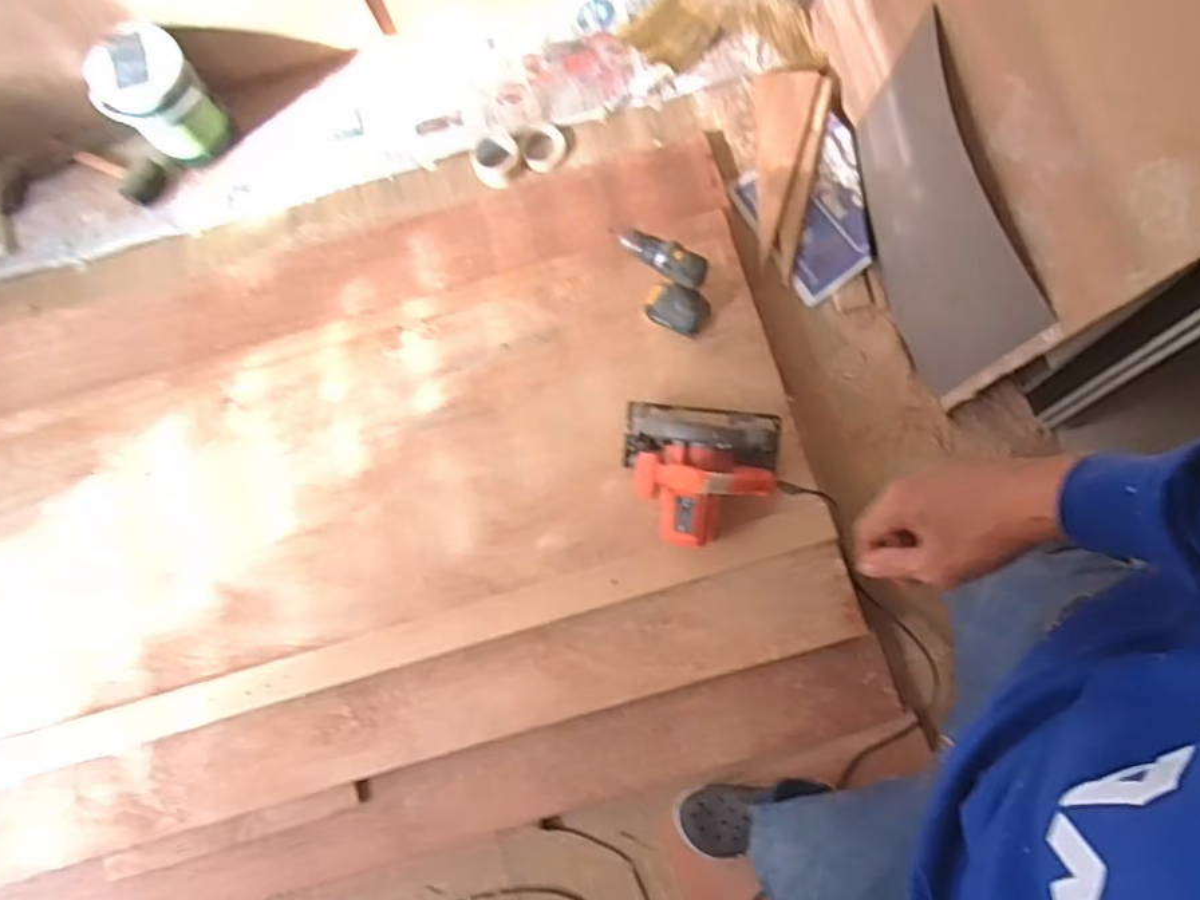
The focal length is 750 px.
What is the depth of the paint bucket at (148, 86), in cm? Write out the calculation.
Edge pixels: (113, 29), (205, 165)
Actual size ≈ 32.3 cm
Size in pixels = √((205 − 113)² + (165 − 29)²) = 164 px
Depth = focal length × actual size ÷ size in pixels = 750 × 32.3 ÷ 164 = 147.7 cm
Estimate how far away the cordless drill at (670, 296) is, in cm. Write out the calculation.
Edge pixels: (654, 235), (692, 337)
Actual size ≈ 19.5 cm
Size in pixels = √((692 − 654)² + (337 − 235)²) = 109 px
Depth = focal length × actual size ÷ size in pixels = 750 × 19.5 ÷ 109 = 134.2 cm
